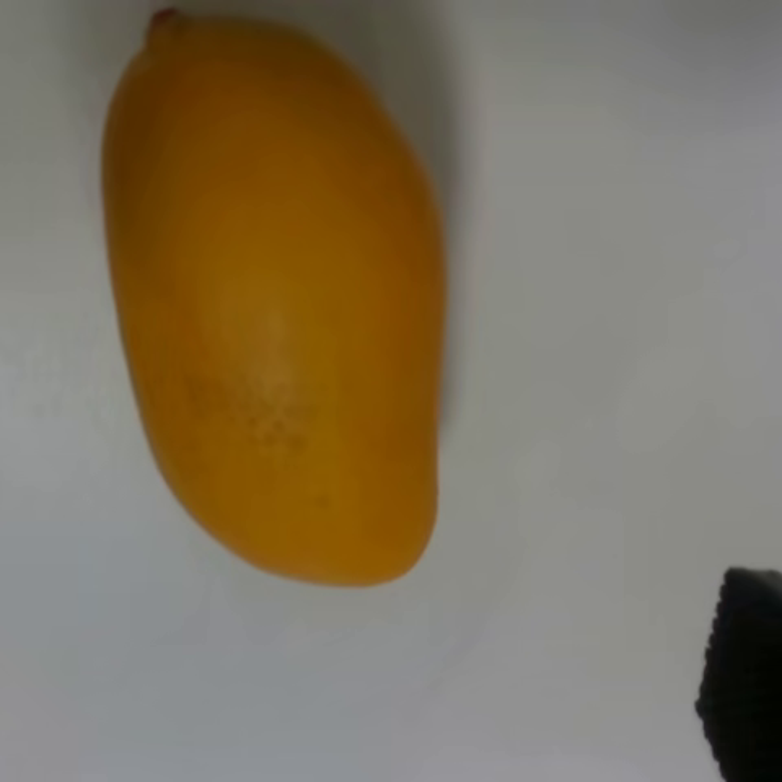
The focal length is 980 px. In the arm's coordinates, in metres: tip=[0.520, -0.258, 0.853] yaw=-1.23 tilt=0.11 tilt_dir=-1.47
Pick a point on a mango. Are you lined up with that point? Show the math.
Mango: at (274, 294)
Spot straight below the gripper: (272, 430)
Offset right in the image: about 0.000 m
Offset up in the image: about 0.025 m
Image right, in the arm's axes = (cos(yaw), sin(yaw)) = (cos(-1.23), sin(-1.23)) = (0.334, -0.942)
Image up, in the arm's axes = (-sin(yaw), cos(yaw)) = (0.942, 0.334)
Move = offset right * image right + offset up * image up = 0.000 * (0.334, -0.942) + 0.025 * (0.942, 0.334) = (0.024, 0.008) m
New position = tip + move = (0.520, -0.258) + (0.024, 0.008) = (0.544, -0.250) m
Length of the move = sqrt(0.024^2 + 0.008^2) = 0.025 m
Lined up (within 0.02 m)? 0.025 >= 0.02, so no
